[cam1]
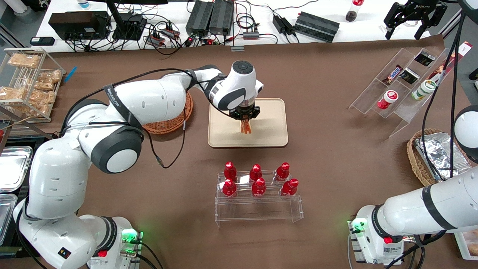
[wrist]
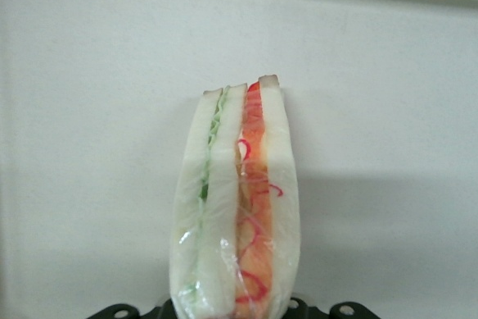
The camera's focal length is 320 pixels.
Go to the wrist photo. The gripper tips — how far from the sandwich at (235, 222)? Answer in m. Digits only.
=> 0.063
